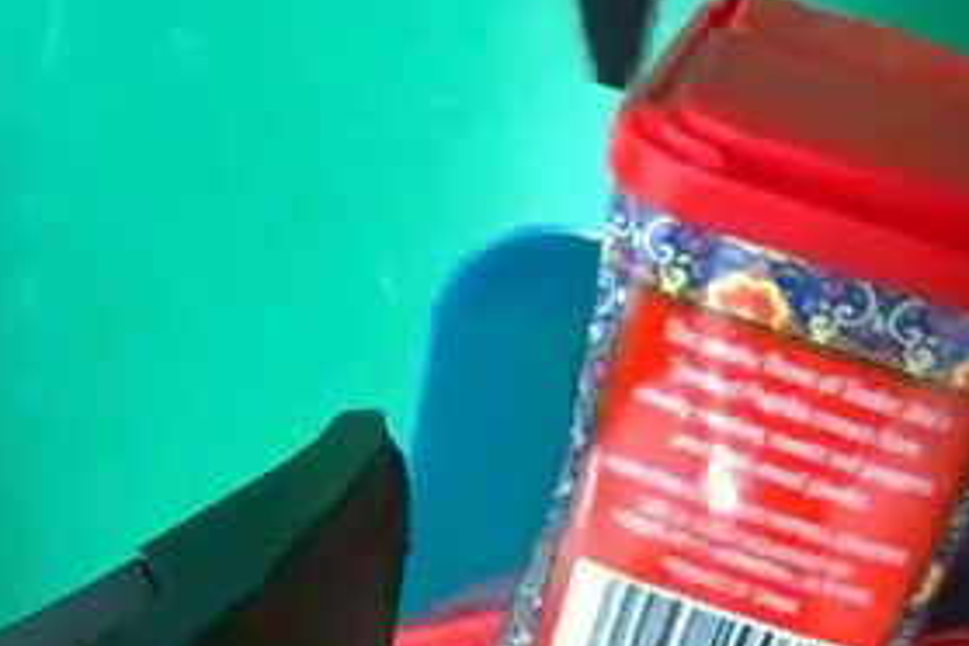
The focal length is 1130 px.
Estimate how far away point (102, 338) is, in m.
0.267
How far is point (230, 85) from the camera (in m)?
0.266
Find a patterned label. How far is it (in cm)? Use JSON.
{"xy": [779, 467], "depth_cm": 10.1}
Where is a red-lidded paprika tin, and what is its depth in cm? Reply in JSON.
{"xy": [856, 269], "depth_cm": 9.4}
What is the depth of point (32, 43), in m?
0.278
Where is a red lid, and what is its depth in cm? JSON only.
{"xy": [831, 140], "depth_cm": 9.9}
